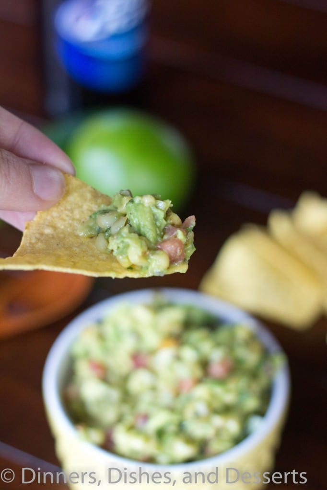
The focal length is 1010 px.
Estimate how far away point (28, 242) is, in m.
0.33
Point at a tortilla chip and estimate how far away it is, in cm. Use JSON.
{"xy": [264, 279], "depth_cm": 45.0}
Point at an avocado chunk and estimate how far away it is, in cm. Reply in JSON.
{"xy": [147, 219], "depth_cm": 32.2}
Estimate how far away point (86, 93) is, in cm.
58.0
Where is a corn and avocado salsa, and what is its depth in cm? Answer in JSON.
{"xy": [168, 382], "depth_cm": 38.8}
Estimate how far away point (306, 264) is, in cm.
45.0
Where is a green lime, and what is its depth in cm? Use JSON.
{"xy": [132, 155], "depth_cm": 48.3}
